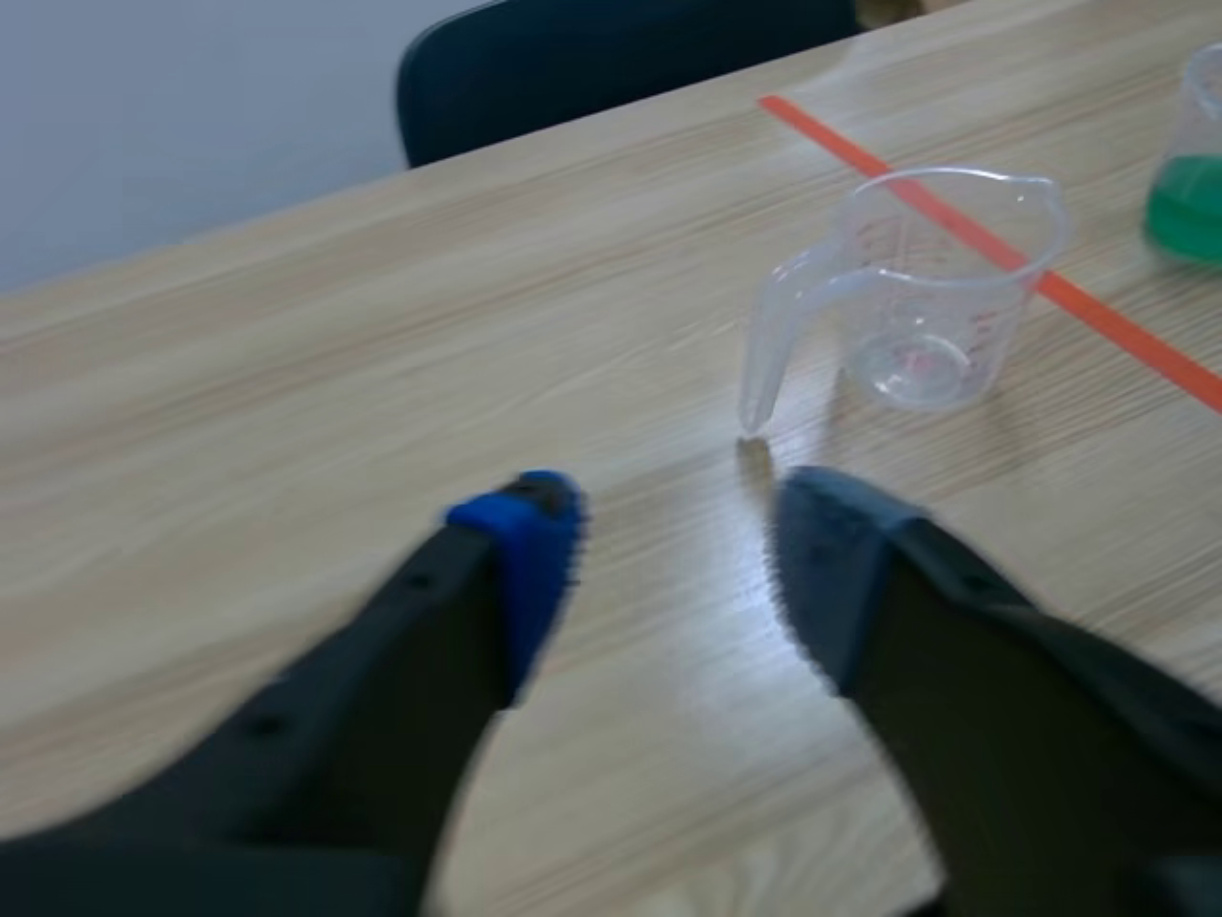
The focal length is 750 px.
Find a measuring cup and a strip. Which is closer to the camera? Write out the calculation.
Measuring cup: pixel (927, 304), depth ≈ 30.1 cm
Strip: pixel (1177, 367), depth ≈ 36.1 cm
Compare the depths: 30.1 < 36.1
Closer: measuring cup
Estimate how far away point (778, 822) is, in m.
0.247
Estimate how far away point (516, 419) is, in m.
0.394
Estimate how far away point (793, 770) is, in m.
0.258
